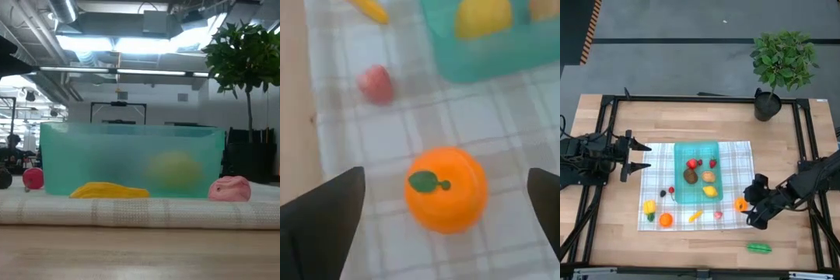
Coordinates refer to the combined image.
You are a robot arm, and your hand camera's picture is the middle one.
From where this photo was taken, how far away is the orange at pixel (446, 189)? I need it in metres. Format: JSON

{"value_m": 0.139}

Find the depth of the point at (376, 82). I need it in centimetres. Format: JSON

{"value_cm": 19.2}

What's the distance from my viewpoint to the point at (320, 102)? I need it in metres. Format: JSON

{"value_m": 0.206}

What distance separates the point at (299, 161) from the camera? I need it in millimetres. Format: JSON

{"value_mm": 206}

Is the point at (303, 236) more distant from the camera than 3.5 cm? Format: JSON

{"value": true}

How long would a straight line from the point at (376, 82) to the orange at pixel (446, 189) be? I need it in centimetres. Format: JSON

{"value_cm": 10.0}

